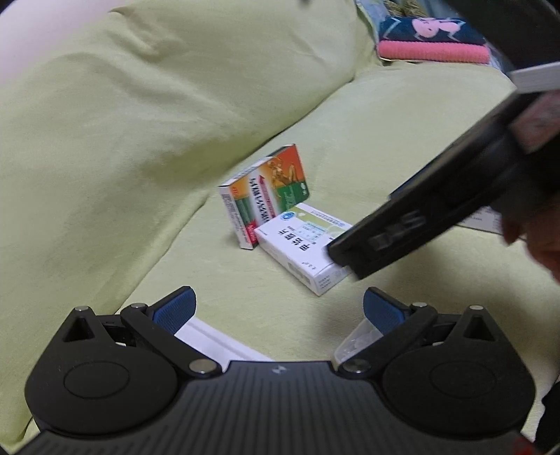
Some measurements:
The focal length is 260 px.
The spot at pixel (425, 48) is at a depth of 76.3 centimetres.
A string stretched from the spot at pixel (300, 118) to the spot at pixel (190, 121) would measure 32.1 centimetres.
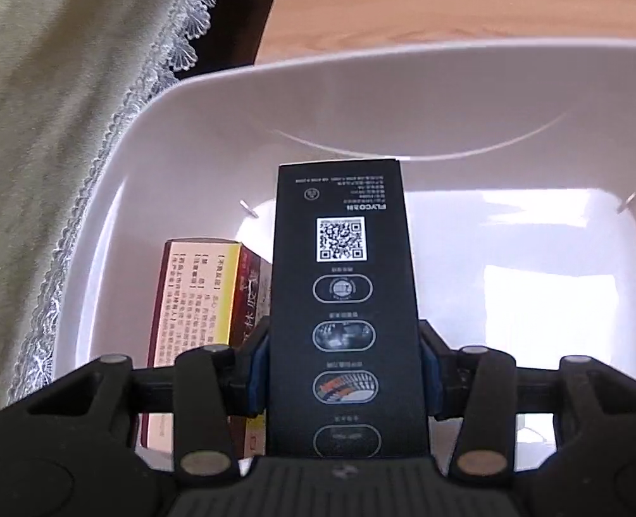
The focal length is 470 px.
The spot at pixel (202, 131) is at a depth of 22.9 centimetres.
A string stretched from the spot at pixel (173, 250) to the spot at pixel (330, 200) would measure 12.2 centimetres.
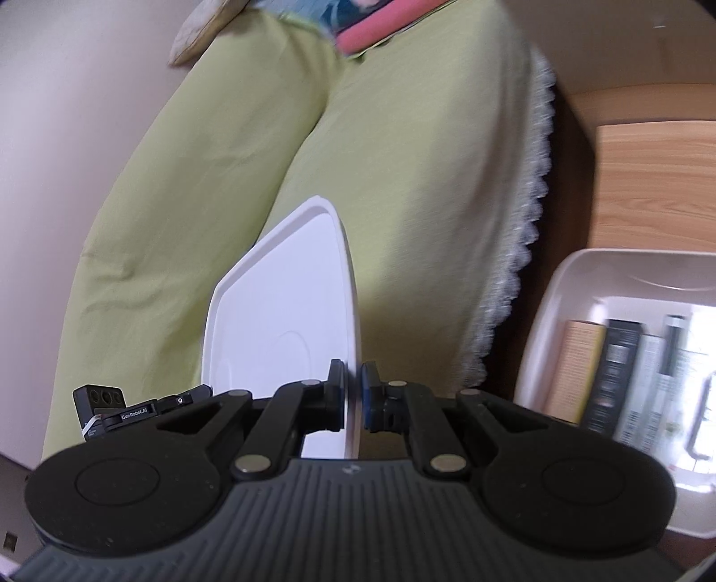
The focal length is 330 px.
The spot at pixel (136, 243) is at a depth of 73.3 centimetres.
A string stretched from the spot at pixel (95, 325) to the spot at pixel (112, 139) would measure 68.3 centimetres.
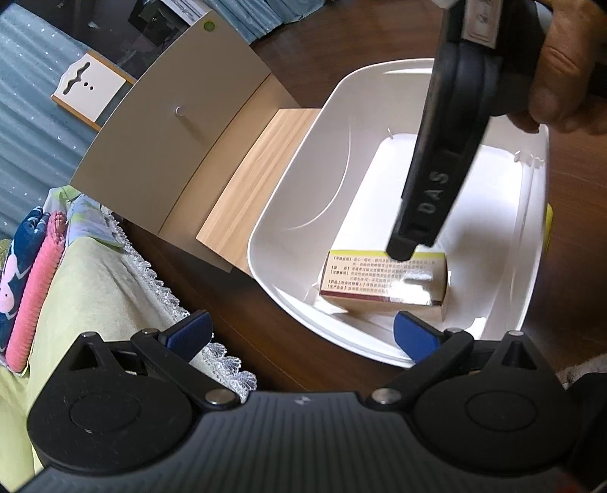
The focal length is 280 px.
The spot at pixel (276, 221) is at a depth of 27.6 centimetres.
A string stretched from the spot at pixel (114, 233) to the spot at pixel (134, 195) would measure 65.7 centimetres.
